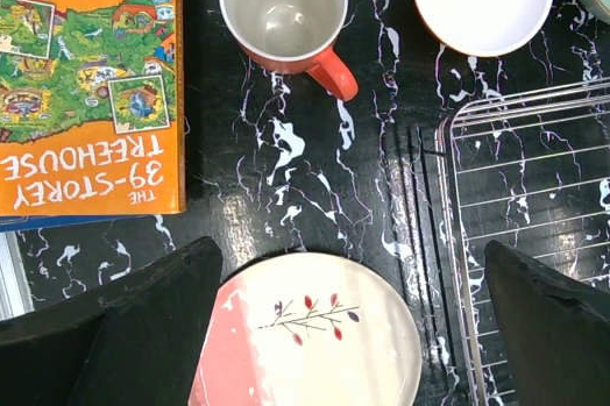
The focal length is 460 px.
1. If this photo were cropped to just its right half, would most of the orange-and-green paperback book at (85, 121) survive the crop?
No
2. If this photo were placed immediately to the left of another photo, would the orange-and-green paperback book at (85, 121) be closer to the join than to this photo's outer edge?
No
